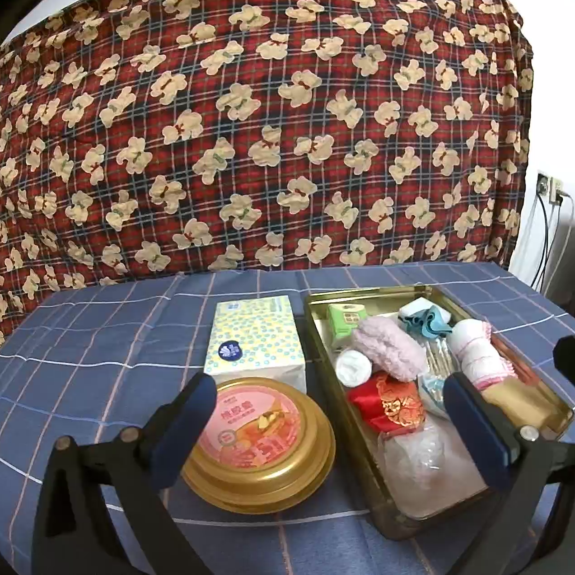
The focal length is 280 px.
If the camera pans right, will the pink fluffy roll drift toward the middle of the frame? Yes.
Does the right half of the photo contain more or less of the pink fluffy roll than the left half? More.
